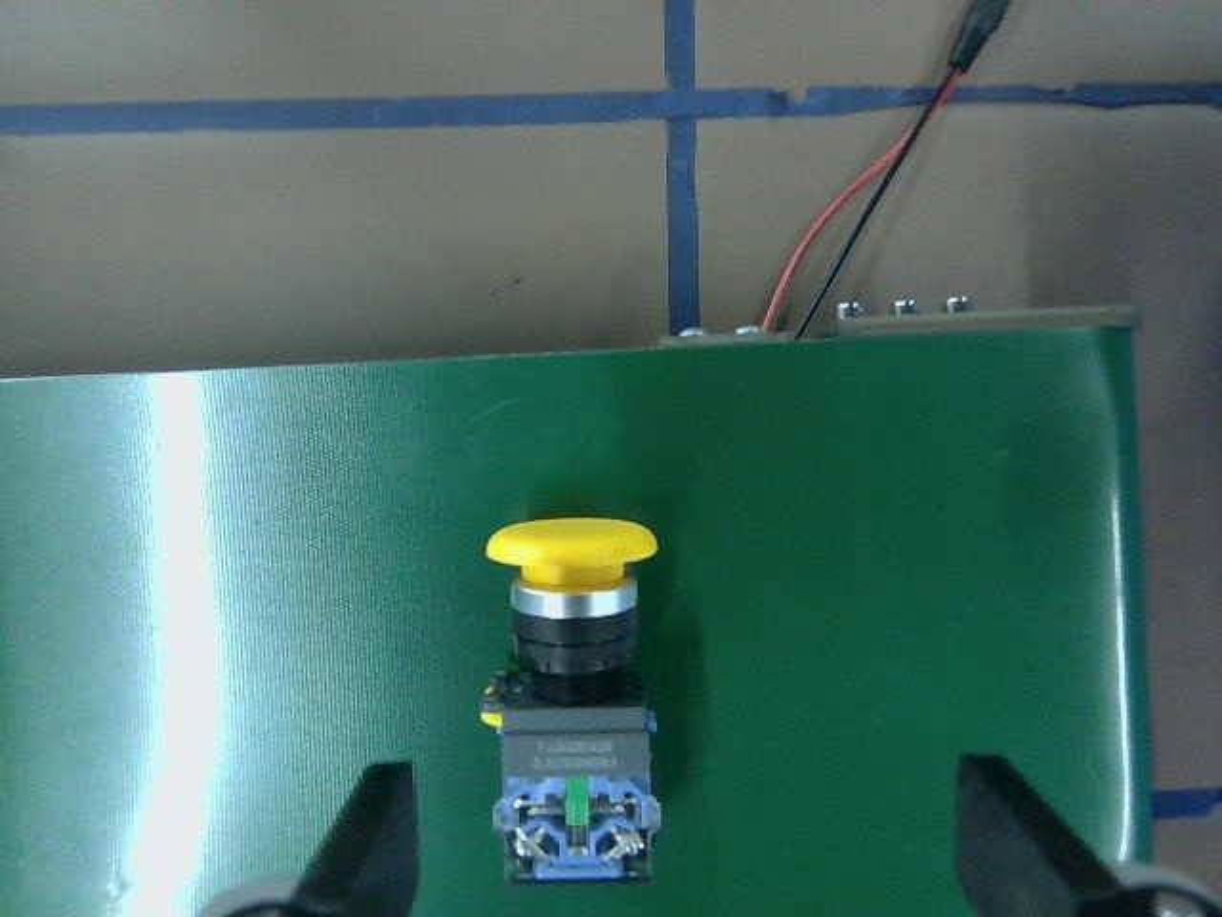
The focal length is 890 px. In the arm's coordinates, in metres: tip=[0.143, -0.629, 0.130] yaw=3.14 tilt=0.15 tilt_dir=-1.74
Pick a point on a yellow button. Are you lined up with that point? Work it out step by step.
Yellow button: at (562, 554)
Where the gripper would land: (655, 691)
Offset right in the picture ≈ -0.022 m
Offset up in the picture ≈ 0.037 m
Picture right, in the arm's axes = (cos(yaw), sin(yaw)) = (cos(3.14), sin(3.14)) = (-1.000, 0.002)
Picture up, in the arm's axes = (-sin(yaw), cos(yaw)) = (-0.002, -1.000)
Move = offset right · picture right + offset up · picture up = -0.022 · (-1.000, 0.002) + 0.037 · (-0.002, -1.000) = (0.022, -0.037) m
Target = tip + move = (0.143, -0.629) + (0.022, -0.037) = (0.165, -0.666) m
Distance to move = √(0.022² + (-0.037)²) = 0.043 m
Lined up (within 0.02 m)? 0.043 ≥ 0.02, so no
